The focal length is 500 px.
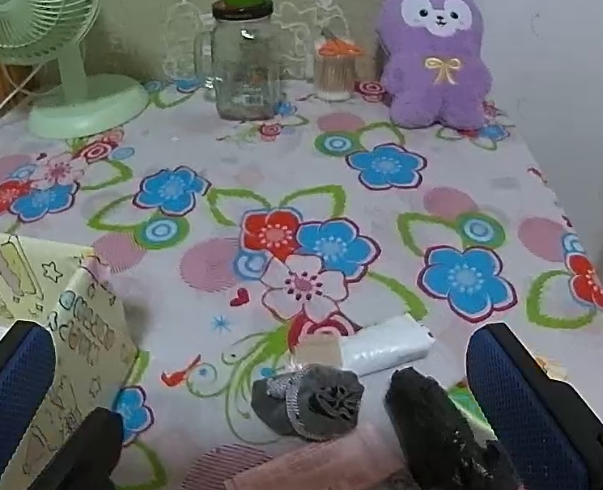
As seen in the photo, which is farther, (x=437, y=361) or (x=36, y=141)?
(x=36, y=141)

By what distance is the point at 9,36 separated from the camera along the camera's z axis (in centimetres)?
44.2

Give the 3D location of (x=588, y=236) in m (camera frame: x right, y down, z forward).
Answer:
(0.566, -0.001, 0.866)

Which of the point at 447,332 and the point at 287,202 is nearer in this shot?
the point at 447,332

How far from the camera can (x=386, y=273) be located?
39.0 cm

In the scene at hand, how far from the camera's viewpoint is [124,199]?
46.9cm

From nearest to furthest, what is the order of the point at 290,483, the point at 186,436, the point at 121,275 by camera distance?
the point at 290,483 → the point at 186,436 → the point at 121,275

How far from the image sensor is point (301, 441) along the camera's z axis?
0.928 ft

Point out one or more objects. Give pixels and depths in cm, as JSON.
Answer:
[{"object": "grey rolled sock", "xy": [311, 403], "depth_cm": 24.3}, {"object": "folded pink cloth", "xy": [311, 479], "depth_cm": 25.4}, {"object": "white roll", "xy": [390, 340], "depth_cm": 31.7}]

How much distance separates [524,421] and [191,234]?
37.0 centimetres

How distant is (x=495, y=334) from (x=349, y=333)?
243 mm

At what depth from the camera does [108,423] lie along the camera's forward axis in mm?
112

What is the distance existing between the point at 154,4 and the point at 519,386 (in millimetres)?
703

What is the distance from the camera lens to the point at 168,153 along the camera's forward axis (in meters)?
0.536

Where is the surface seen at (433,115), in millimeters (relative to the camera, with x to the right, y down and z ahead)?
(159, -150, 564)

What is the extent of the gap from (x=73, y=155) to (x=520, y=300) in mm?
493

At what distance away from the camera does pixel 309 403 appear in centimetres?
24.3

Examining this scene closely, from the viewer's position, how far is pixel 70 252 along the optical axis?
10.37 inches
